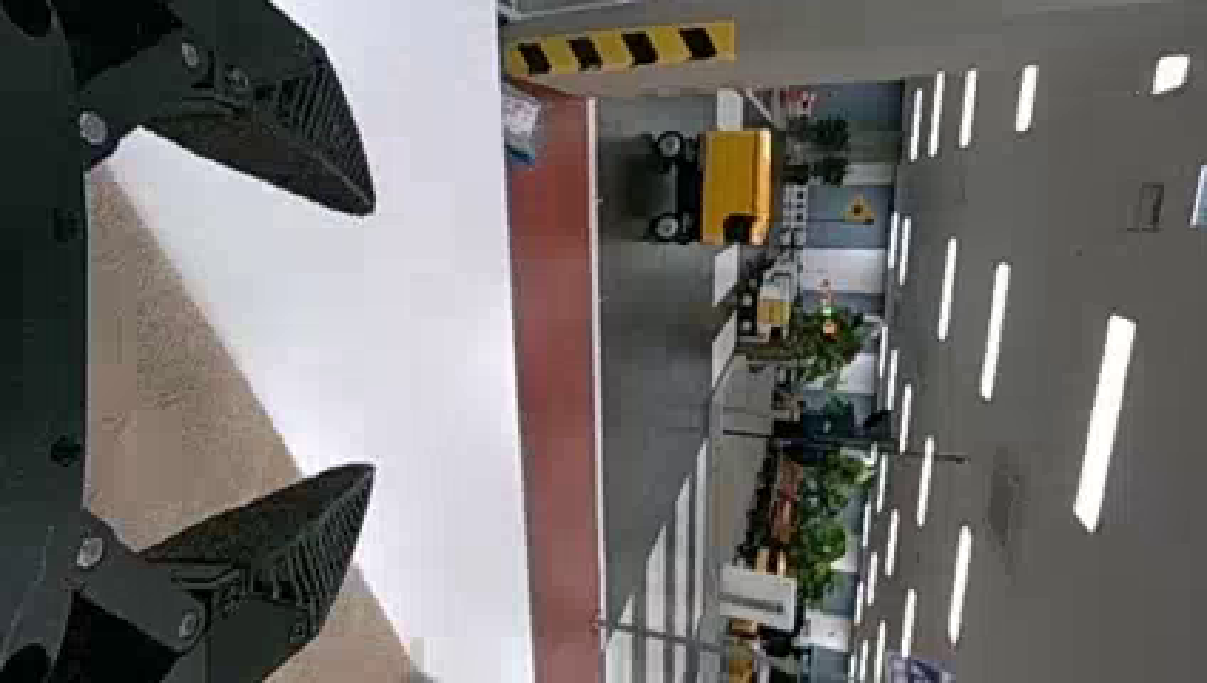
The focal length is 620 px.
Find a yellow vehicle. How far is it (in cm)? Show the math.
Position in the image: (718, 163)
Endpoints: (710, 132), (710, 243)
Size in the image = 243 - 132 = 111 px
True size ≈ 70.5 cm
Depth = focal length * true size / size in the image = 620 * 70.5 / 111 = 393.8 cm
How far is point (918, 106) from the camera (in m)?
11.13
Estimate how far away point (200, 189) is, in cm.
31.1
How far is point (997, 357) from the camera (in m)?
5.71
